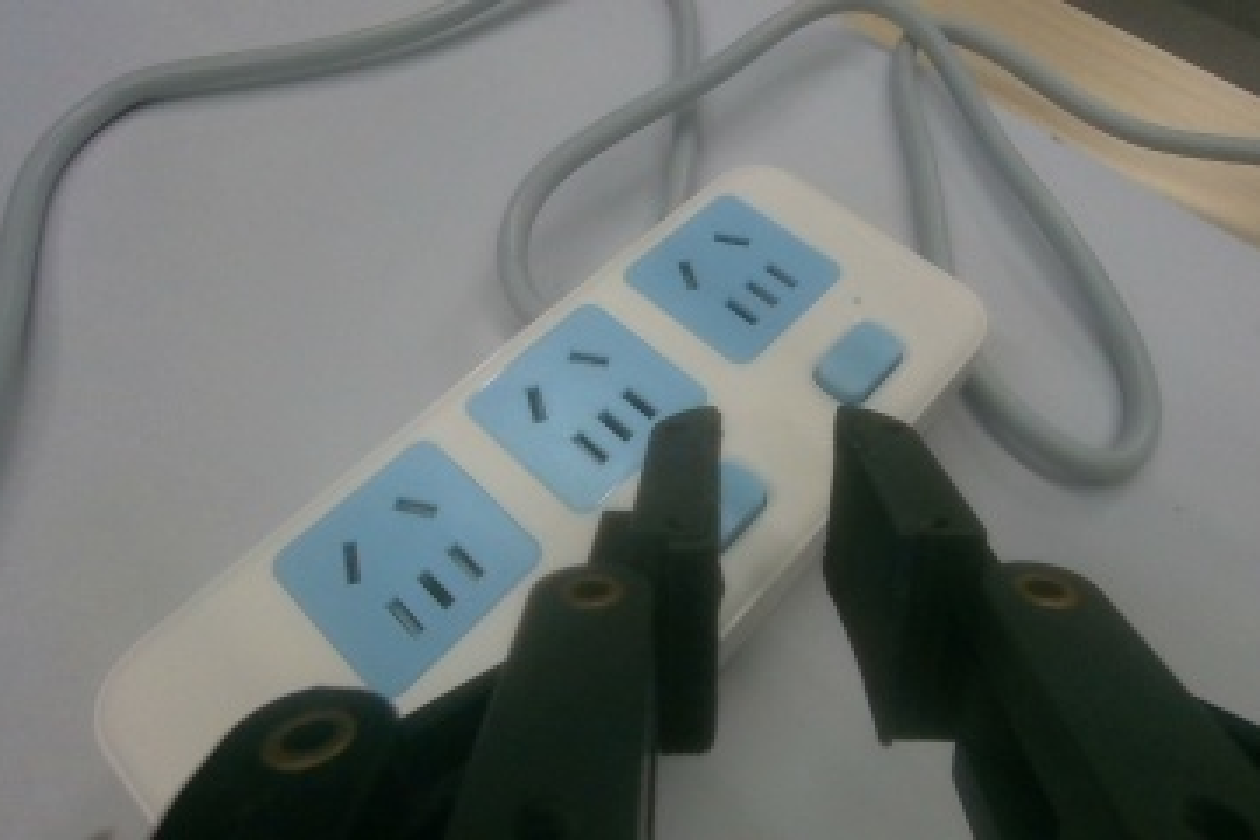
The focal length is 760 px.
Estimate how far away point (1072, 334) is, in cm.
19.1
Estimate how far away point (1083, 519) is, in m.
0.168
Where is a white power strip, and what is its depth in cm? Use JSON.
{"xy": [764, 313], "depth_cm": 15.5}
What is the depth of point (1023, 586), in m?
0.070
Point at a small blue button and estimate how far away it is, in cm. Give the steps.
Location: (866, 355)
Endpoints: (838, 341), (880, 383)
Span in pixels = sqrt((880 - 838)^2 + (383 - 341)^2) = 59 px
Real span ≈ 1.2 cm
Depth = focal length * real span / span in pixels = 760 * 1.2 / 59 = 15.5 cm
